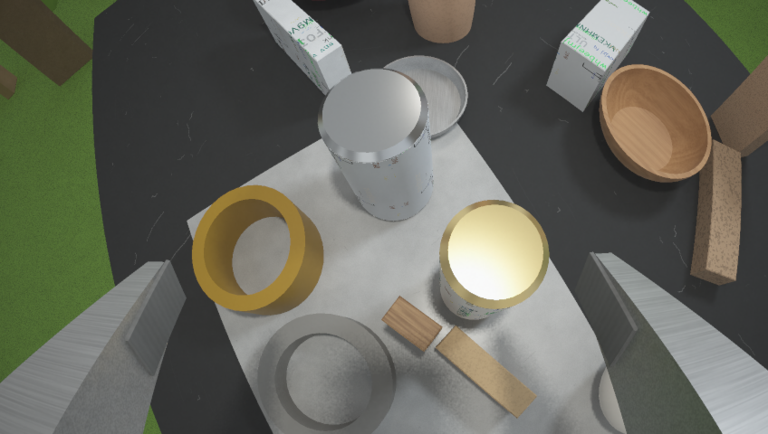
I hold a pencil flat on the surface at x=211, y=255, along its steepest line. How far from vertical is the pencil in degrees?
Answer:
0 degrees.
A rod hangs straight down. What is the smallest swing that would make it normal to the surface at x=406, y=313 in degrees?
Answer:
0 degrees.
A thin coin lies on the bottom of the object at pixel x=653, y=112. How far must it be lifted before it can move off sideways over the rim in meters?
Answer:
0.039m.
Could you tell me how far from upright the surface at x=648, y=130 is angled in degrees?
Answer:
90 degrees.
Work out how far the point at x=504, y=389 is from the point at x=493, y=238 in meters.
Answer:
0.137m.
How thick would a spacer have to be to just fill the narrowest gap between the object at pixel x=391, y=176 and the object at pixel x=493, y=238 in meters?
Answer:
0.048m.
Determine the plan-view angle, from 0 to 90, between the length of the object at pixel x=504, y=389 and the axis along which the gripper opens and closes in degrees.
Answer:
45 degrees.
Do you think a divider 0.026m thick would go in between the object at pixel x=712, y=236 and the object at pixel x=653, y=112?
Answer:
No.
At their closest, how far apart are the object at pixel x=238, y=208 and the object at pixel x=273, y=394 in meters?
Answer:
0.013m.
